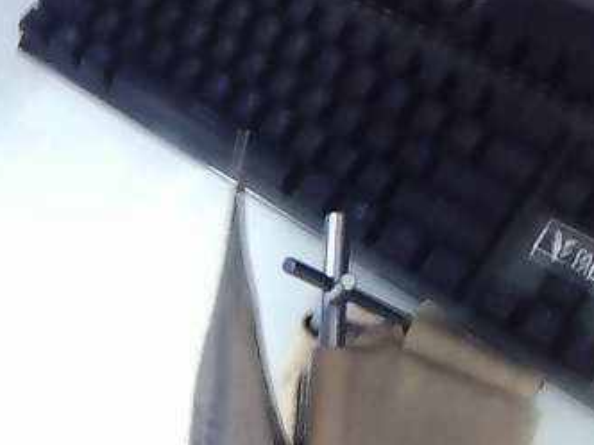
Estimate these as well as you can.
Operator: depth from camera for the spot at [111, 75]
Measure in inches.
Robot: 17.0
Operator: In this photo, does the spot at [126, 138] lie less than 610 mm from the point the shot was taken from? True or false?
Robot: True
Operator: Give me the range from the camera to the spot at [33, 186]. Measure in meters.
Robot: 0.449
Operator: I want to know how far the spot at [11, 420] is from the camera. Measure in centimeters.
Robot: 40.9
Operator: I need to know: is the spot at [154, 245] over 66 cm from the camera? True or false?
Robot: False
